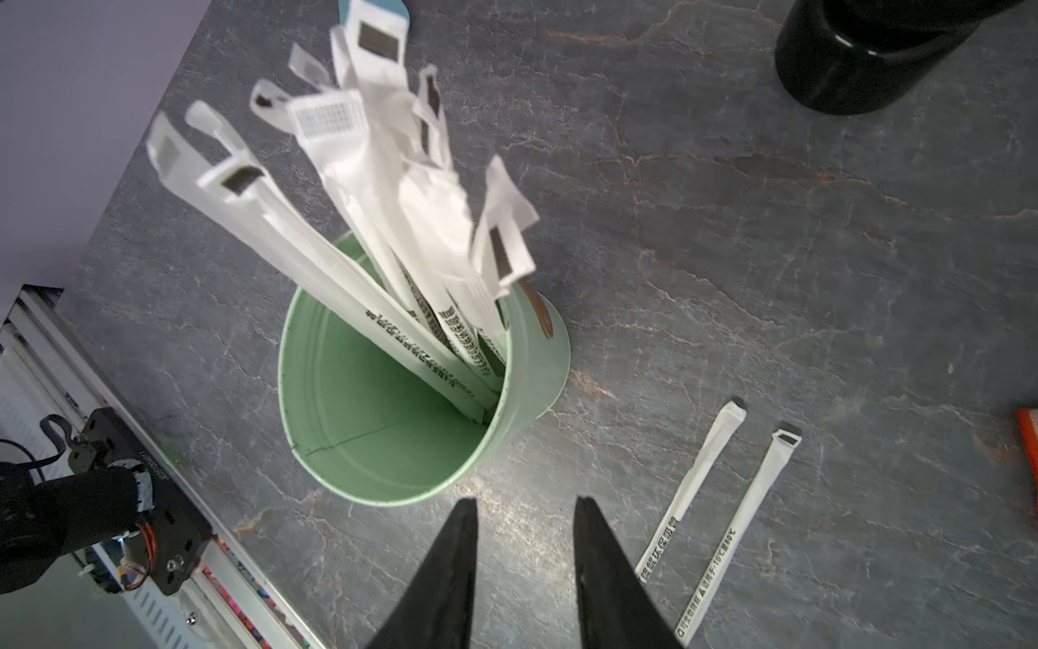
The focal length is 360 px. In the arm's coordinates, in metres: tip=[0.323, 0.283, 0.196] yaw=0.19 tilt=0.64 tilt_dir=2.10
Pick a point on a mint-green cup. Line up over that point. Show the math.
Mint-green cup: at (380, 438)
Going straight down, the gripper lands at: (582, 423)
Gap right in the image ~ -0.095 m
Gap up in the image ~ 0.003 m
Image right, in the arm's axes = (cos(yaw), sin(yaw)) = (cos(0.19), sin(0.19)) = (0.982, 0.189)
Image up, in the arm's axes = (-sin(yaw), cos(yaw)) = (-0.189, 0.982)
Move = gap right * image right + gap up * image up = -0.095 * (0.982, 0.189) + 0.003 * (-0.189, 0.982) = (-0.094, -0.015) m
Goal = tip + move = (0.323, 0.283) + (-0.094, -0.015) = (0.229, 0.268) m
Distance to move = sqrt((-0.094)**2 + (-0.015)**2) = 0.095 m
Lined up to begin with (within 0.02 m)? 0.095 >= 0.02, so no
